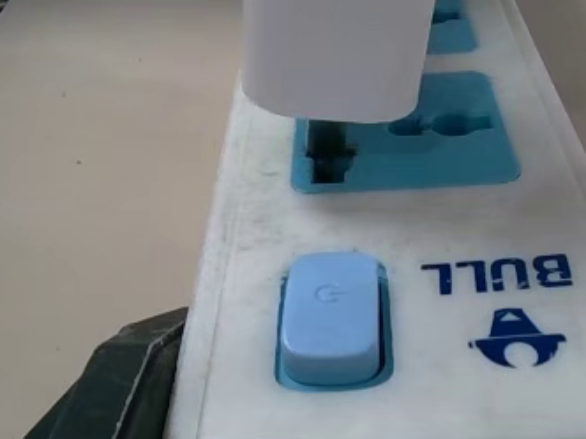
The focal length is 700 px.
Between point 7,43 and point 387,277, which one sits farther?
point 7,43

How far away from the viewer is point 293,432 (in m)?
0.07

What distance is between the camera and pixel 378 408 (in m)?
0.07

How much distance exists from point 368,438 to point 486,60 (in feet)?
0.25

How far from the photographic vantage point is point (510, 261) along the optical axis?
0.260 feet

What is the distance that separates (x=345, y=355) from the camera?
6.9 centimetres

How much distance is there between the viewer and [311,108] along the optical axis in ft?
0.29

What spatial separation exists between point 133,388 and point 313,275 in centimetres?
2.2

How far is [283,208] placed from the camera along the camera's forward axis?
9.1 cm

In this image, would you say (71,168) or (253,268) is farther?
(71,168)

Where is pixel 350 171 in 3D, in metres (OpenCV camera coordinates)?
(0.008, -0.006, 0.095)

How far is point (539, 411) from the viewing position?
64 mm

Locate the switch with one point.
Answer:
(329,316)

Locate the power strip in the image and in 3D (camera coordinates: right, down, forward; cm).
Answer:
(438, 374), at (1.5, 1.6, 6.9)

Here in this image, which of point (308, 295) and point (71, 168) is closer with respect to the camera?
point (308, 295)

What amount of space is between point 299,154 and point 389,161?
1.3 cm

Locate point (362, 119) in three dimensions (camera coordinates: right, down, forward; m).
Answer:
(0.009, -0.013, 0.088)

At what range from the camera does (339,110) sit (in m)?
0.09
